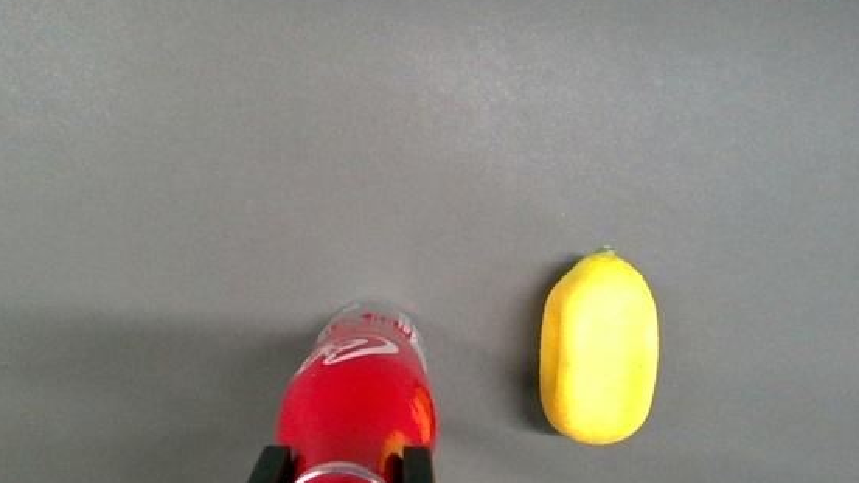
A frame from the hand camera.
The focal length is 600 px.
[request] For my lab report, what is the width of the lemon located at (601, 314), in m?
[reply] ~0.049 m
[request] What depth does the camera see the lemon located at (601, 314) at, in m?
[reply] ~0.255 m
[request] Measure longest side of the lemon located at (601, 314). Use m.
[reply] ~0.086 m
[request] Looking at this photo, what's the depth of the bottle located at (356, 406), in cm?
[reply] ~16.0 cm
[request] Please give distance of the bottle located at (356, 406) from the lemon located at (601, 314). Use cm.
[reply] ~14.0 cm
